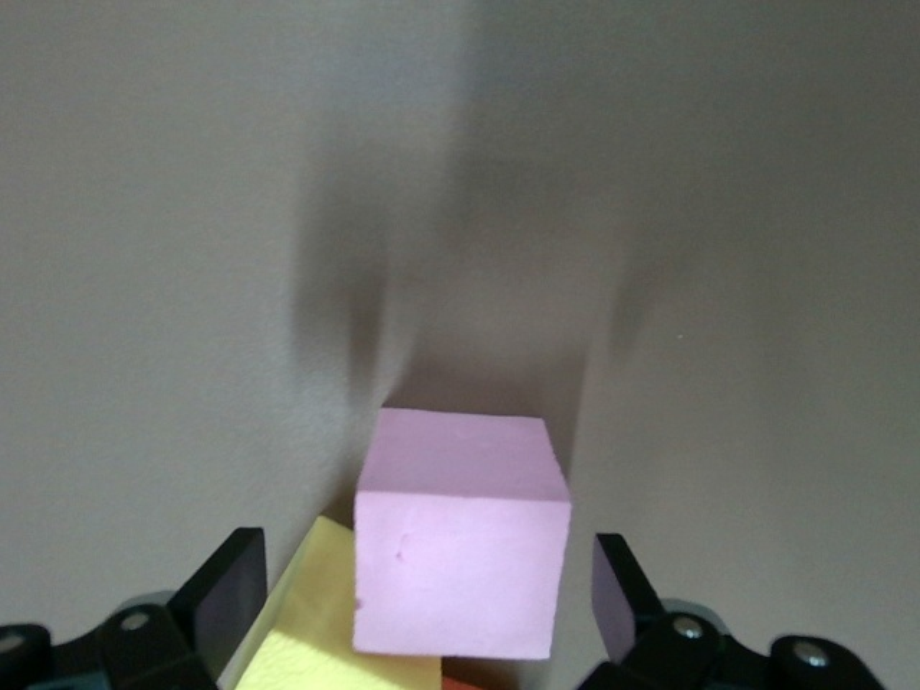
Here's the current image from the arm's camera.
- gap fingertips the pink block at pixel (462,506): 0.02 m
